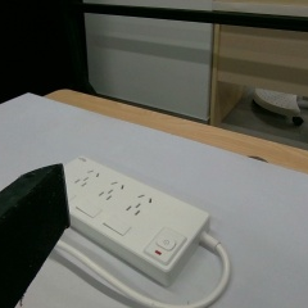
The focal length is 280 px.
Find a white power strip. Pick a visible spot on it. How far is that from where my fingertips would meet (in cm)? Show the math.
Where the fingertips would meet: at (197, 169), depth ≈ 11.2 cm
White power strip: at (131, 218), depth ≈ 30.6 cm
Forward = object depth - fingertip depth = 30.6 - 11.2 = 19.4 cm
Right of the fingertips ≈ -5.7 cm
Down from the fingertips ≈ 6.5 cm
Straight-line distance = sqrt(forward^2 + right^2 + down^2) = sqrt(19.4^2 + (-5.7)^2 + 6.5^2) = 21.2 cm
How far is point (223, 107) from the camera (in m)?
1.789
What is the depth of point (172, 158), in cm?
44.3
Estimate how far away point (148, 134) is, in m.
0.507
